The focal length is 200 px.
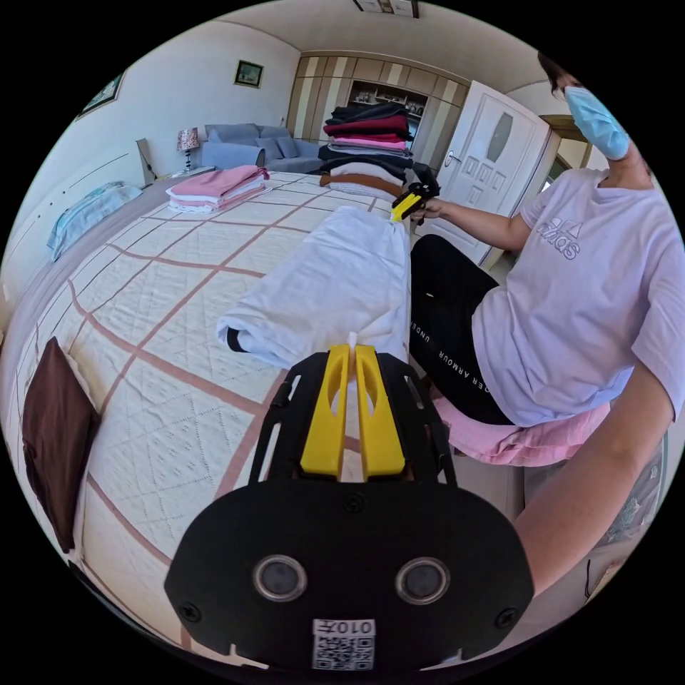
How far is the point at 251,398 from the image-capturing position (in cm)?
19.8

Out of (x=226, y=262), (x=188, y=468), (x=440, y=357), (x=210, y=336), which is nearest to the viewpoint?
(x=188, y=468)

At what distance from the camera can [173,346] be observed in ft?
0.685

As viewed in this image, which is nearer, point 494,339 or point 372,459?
point 372,459

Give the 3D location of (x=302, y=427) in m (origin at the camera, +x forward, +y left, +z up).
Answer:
(0.074, 0.017, -0.031)

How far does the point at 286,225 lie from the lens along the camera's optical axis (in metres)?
0.444

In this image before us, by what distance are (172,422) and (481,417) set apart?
0.625 m

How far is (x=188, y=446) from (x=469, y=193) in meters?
2.842

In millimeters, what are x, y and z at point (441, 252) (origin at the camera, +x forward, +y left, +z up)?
(629, -347, 347)

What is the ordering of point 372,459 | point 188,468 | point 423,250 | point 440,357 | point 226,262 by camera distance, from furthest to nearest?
point 423,250 > point 440,357 > point 226,262 > point 188,468 > point 372,459

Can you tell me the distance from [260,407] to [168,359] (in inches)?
5.71

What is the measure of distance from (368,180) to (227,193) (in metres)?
0.609

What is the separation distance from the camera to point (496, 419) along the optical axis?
1.348ft

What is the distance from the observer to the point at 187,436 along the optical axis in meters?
0.158

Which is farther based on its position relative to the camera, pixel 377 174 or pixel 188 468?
pixel 377 174

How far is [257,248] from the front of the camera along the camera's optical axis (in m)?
0.359

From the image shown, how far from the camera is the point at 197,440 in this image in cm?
15.8

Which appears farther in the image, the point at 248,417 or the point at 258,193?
the point at 258,193

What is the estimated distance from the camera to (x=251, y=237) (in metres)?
0.386

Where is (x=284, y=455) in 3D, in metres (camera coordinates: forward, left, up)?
(0.064, 0.022, -0.038)

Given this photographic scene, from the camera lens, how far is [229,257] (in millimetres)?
333

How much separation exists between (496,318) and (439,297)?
23.2cm
